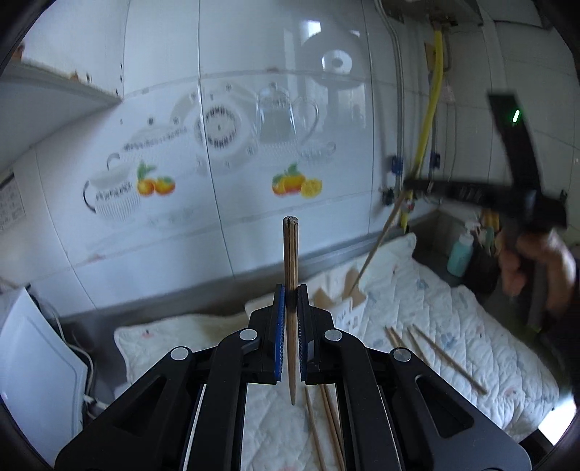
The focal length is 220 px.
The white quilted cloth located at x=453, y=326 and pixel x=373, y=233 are 12.1 inches apart.
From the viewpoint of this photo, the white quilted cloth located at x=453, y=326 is 14.5 inches away.
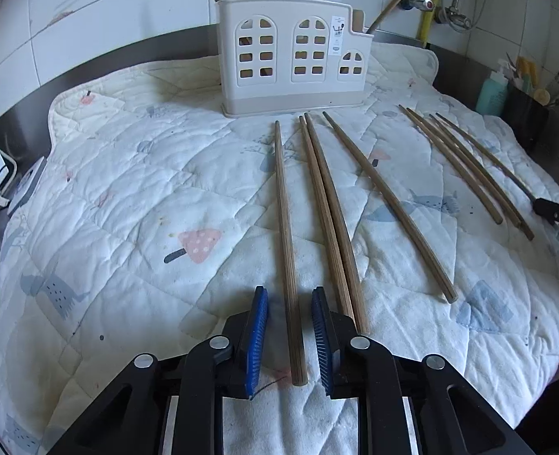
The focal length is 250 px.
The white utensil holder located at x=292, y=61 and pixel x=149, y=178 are 7.8 inches apart.
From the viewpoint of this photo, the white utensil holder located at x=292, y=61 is 9.5 inches away.
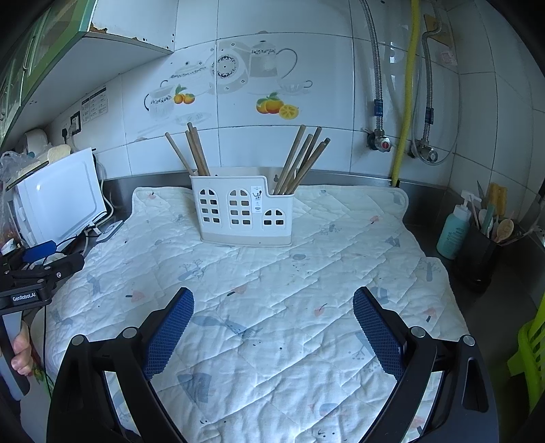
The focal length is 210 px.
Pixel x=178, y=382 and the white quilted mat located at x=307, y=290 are 9.0 inches apart.
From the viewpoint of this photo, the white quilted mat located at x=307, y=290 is 12.3 inches away.
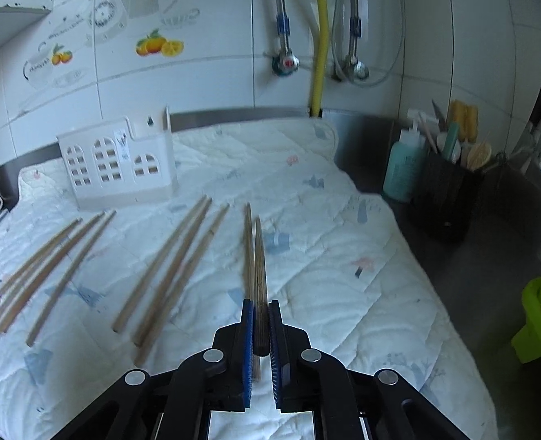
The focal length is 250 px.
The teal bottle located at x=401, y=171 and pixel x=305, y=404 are 16.1 inches apart.
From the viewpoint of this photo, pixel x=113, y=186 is 13.5 inches away.
